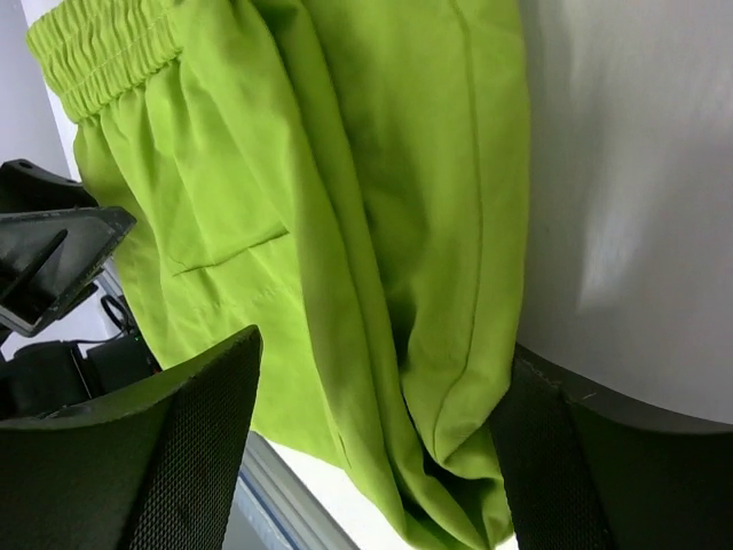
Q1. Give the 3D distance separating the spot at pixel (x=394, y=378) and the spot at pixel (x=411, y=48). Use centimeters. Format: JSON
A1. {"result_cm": 11.0}

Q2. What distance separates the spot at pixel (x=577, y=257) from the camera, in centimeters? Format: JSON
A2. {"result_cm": 13.1}

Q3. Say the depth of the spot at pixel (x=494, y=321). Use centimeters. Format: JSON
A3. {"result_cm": 13.5}

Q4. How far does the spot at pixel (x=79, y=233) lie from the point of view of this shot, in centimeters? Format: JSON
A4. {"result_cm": 26.2}

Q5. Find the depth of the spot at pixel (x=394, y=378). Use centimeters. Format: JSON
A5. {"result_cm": 16.1}

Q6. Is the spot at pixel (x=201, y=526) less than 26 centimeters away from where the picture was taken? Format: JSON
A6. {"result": true}

